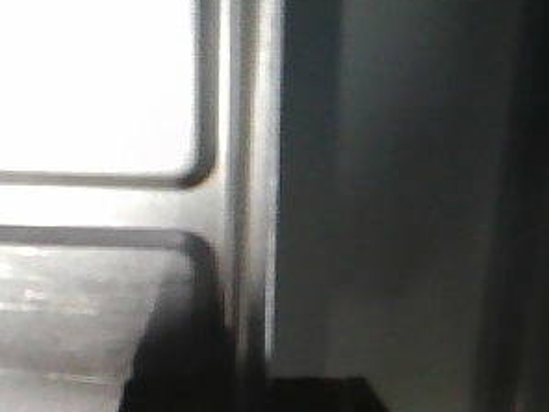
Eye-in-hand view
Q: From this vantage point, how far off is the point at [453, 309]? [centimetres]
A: 13.8 cm
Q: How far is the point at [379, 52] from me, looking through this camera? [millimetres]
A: 122 mm
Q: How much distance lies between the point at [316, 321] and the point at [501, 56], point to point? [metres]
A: 0.047 m
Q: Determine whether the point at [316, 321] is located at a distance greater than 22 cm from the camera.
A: no
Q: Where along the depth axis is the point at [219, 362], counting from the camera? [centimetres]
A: 12.1 cm
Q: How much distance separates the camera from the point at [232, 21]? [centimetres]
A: 11.0 cm
